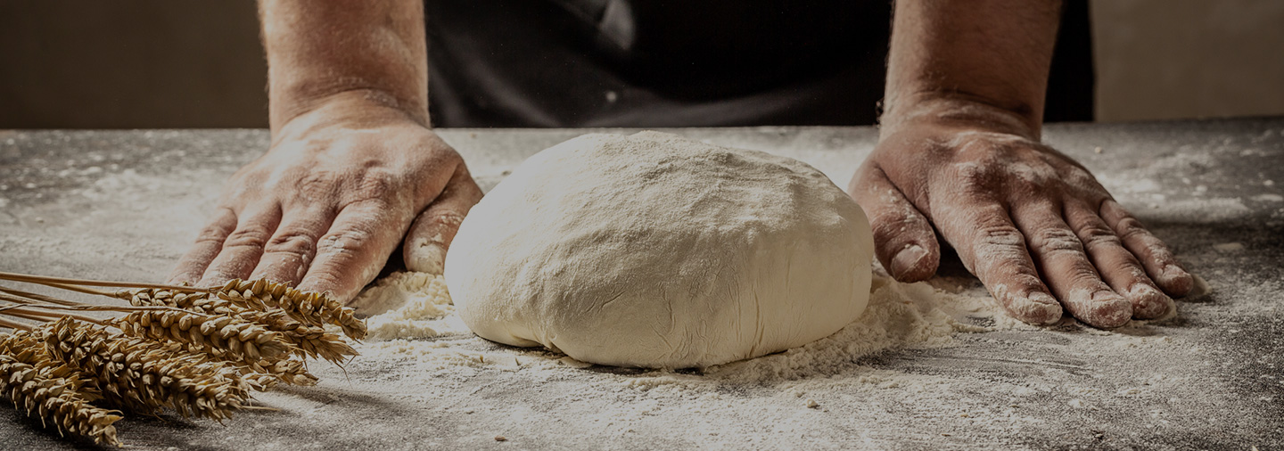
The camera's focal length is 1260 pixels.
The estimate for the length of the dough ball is 22 cm.
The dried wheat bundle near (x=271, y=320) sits 57 cm from the camera.
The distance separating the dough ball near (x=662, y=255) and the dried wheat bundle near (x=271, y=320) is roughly 19 cm.
